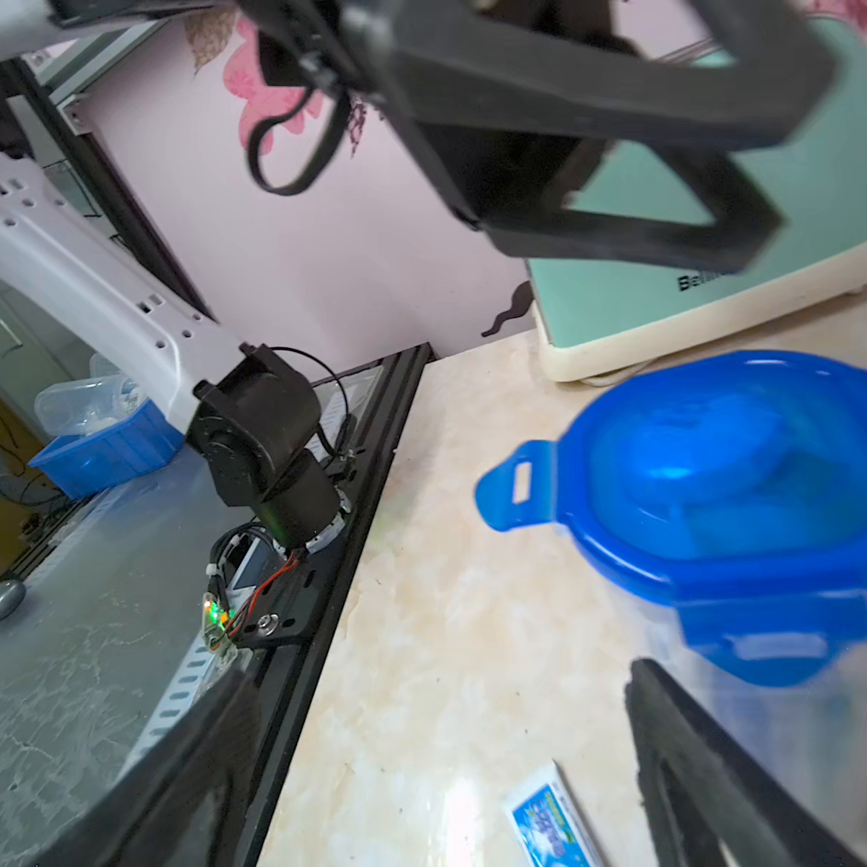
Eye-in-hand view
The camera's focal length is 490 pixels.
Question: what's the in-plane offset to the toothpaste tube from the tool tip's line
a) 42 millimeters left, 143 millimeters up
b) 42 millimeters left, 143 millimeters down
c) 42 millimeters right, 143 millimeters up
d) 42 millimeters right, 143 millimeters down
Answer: d)

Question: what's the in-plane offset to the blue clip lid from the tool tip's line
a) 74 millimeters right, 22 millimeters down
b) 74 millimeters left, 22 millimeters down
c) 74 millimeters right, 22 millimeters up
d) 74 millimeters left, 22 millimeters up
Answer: c)

